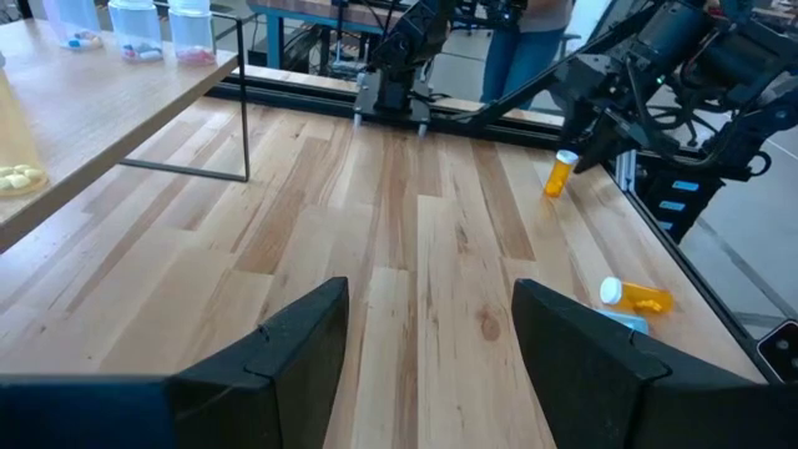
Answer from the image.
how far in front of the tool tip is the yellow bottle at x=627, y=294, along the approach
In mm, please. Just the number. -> 249
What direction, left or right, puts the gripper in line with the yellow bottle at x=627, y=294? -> right
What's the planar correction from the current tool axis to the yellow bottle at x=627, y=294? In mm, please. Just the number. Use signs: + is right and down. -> (209, 139)
